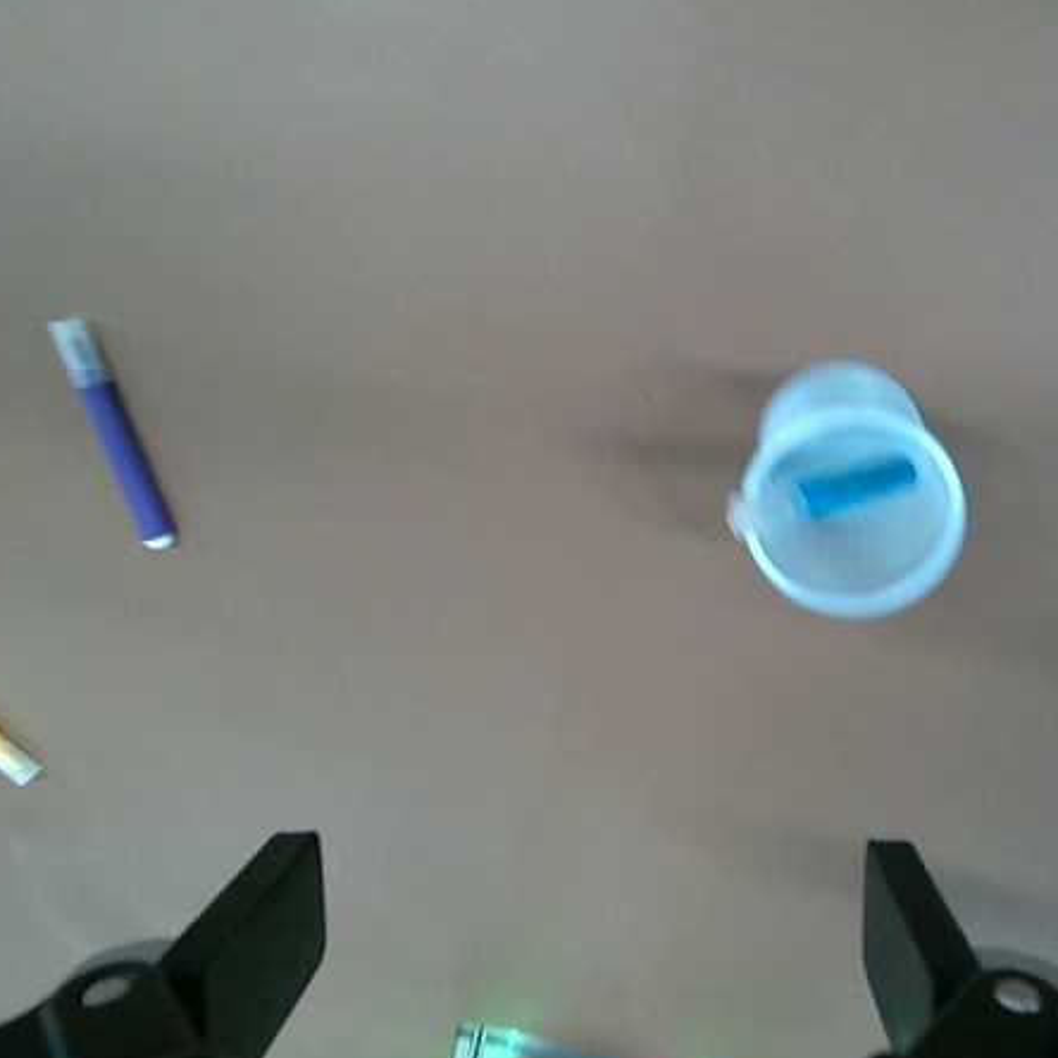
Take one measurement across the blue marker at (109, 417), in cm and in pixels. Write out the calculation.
Real size ≈ 13.2 cm
Edges: (66, 321), (167, 547)
Apparent size = √((167 − 66)² + (547 − 321)²) = 248 px
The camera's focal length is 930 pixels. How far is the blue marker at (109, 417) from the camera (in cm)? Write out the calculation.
Distance = focal length × real size ÷ apparent size = 930 × 13.2 ÷ 248 = 49.5 cm
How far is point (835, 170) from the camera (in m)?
0.419
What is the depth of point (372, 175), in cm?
44.5
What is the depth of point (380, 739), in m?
0.575
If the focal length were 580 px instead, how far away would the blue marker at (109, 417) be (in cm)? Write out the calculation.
Distance = focal length × real size ÷ apparent size = 580 × 13.2 ÷ 248 = 30.9 cm
